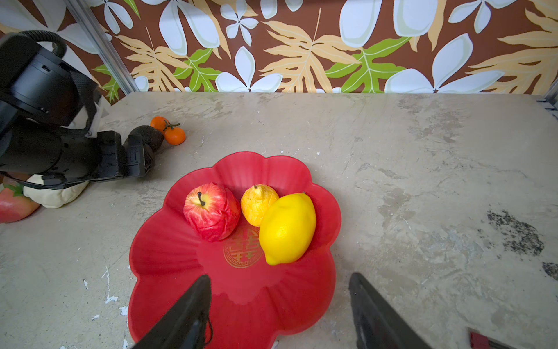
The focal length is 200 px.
**Question:** What is the distance between the camera and the surface at (495,138) in inches?
**Answer:** about 13.6 inches

**Question:** Please tell me the depth of the surface at (317,27) as seen from the camera. Give it in inches.
**Answer:** about 18.3 inches

**Question:** What's the range from the camera to the small yellow-orange fruit at (258,204) in inches?
**Answer:** about 10.3 inches

**Question:** Camera-to-yellow lemon at (287,227) range in inches?
**Answer:** about 8.5 inches

**Question:** Is the surface at (411,79) nearer to the point the photo was taken from than the red apple at (211,216)? Answer yes or no.
**Answer:** no

**Question:** Would you say the red fruit bowl at (168,251) sits under 4 inches away from the camera? Answer yes or no.
**Answer:** no

